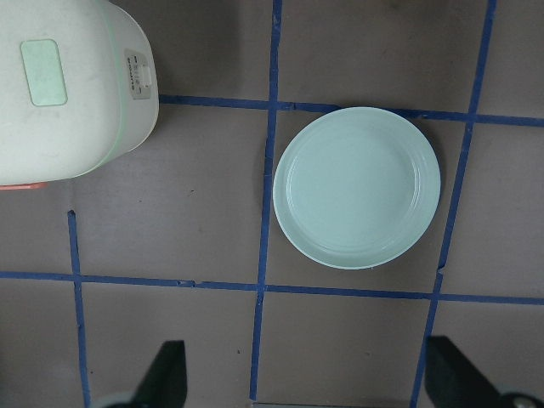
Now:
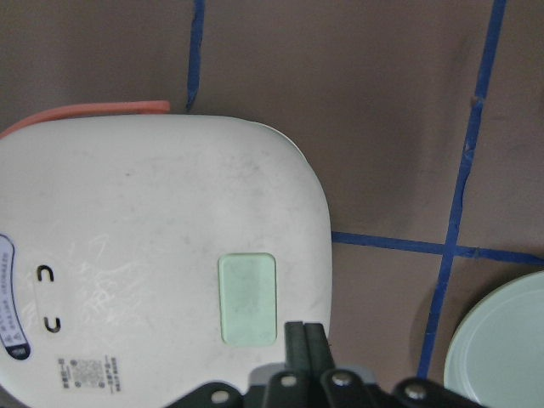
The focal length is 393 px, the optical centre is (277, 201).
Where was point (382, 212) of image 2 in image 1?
[218, 77]
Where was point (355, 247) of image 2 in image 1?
[201, 107]
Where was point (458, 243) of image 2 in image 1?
[278, 99]
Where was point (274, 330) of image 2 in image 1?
[63, 93]
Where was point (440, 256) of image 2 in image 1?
[266, 110]
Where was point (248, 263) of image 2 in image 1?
[38, 46]
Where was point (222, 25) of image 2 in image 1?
out of view
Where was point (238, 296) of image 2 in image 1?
[36, 69]
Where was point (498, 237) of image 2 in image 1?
[308, 92]
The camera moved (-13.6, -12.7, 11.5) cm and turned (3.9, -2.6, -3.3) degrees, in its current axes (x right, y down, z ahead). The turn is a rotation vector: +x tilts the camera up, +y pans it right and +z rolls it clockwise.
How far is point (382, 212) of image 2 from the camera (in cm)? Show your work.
In image 1: (218, 77)
Lens distortion: small
With the camera's turn undone = (218, 77) rotated by (-3.9, 2.6, 3.3) degrees = (243, 104)
Disparity in x = 243 − 382 = -139 px
Pixels from centre = 243 − 277 = -34 px
Depth = (focal length × move right − pixels from centre × move ahead) ÷ disparity = (393 × (-13.6) − (-34) × 11.5) ÷ (-139) = (-5344.8 − (-391)) ÷ (-139) = -4953.8 ÷ (-139) = 35.6 cm
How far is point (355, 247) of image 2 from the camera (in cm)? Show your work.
In image 1: (201, 107)
Lens distortion: small
With the camera's turn undone = (201, 107) rotated by (-3.9, 2.6, 3.3) degrees = (225, 132)
Disparity in x = 225 − 355 = -130 px
Pixels from centre = 225 − 277 = -52 px
Depth = (focal length × move right − pixels from centre × move ahead) ÷ disparity = (393 × (-13.6) − (-52) × 11.5) ÷ (-130) = (-5344.8 − (-598)) ÷ (-130) = -4746.8 ÷ (-130) = 36.5 cm
